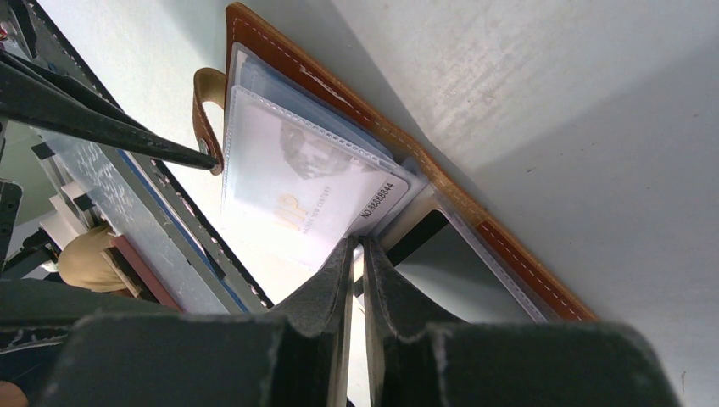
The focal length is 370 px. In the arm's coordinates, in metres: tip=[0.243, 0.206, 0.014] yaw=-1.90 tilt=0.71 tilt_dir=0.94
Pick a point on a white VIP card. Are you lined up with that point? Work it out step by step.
White VIP card: pixel (303, 181)
Spot straight below the gripper: (367, 237)
Gap right in the picture ≈ -0.014 m
Gap up in the picture ≈ 0.033 m
Picture right, in the arm's axes = (cos(yaw), sin(yaw)) = (cos(-1.90), sin(-1.90)) = (-0.323, -0.946)
Picture up, in the arm's axes = (-sin(yaw), cos(yaw)) = (0.946, -0.323)
Move = gap right × picture right + gap up × picture up = -0.014 × (-0.323, -0.946) + 0.033 × (0.946, -0.323) = (0.036, 0.003) m
Target = tip + move = (0.243, 0.206) + (0.036, 0.003) = (0.279, 0.209) m
Length of the move = √(0.036² + 0.003²) = 0.036 m
Lined up (within 0.02 m)? 0.036 ≥ 0.02, so no
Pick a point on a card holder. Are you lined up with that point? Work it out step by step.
Card holder: pixel (250, 31)
Spot straight below the gripper: (367, 237)
Gap right in the picture ≈ -0.037 m
Gap up in the picture ≈ 0.076 m
Picture right, in the arm's axes = (cos(yaw), sin(yaw)) = (cos(-1.90), sin(-1.90)) = (-0.323, -0.946)
Picture up, in the arm's axes = (-sin(yaw), cos(yaw)) = (0.946, -0.323)
Move = gap right × picture right + gap up × picture up = -0.037 × (-0.323, -0.946) + 0.076 × (0.946, -0.323) = (0.084, 0.010) m
Target = tip + move = (0.243, 0.206) + (0.084, 0.010) = (0.327, 0.216) m
Length of the move = √(0.084² + 0.010²) = 0.085 m
Lined up (within 0.02 m)? 0.085 ≥ 0.02, so no
